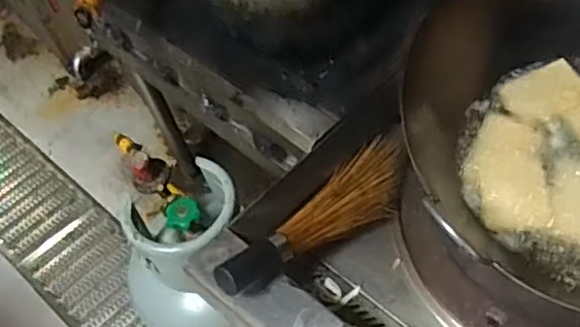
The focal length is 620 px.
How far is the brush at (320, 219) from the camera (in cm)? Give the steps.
Opposite edges: (220, 290), (401, 148)
Real span across the line of sight: about 29.9 cm
Span in pixels = sqrt((401 - 220)^2 + (290 - 148)^2) = 230 px
Distance from the camera = focal length * real span / span in pixels = 620 * 29.9 / 230 = 80.6 cm
